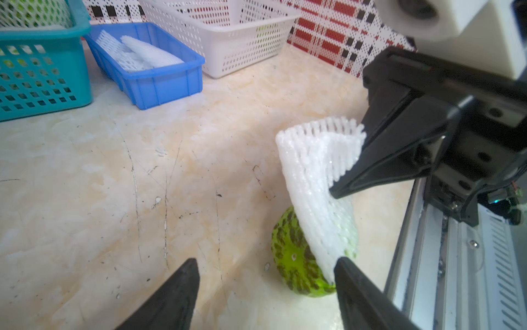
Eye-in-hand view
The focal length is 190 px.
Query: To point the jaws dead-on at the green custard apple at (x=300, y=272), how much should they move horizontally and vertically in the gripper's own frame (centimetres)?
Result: right by 2.7, down by 4.9
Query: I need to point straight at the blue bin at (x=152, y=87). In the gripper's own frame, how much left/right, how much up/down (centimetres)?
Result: left by 18.1, up by 5.5
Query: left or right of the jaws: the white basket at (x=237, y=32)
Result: left
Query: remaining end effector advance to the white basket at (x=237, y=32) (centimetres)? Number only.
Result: 36.3
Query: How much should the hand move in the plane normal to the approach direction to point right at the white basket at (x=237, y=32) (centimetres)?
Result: left by 5.7, up by 13.7
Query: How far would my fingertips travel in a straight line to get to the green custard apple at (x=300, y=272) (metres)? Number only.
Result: 0.065
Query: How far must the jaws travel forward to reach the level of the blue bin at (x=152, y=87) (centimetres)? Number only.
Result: 25.1
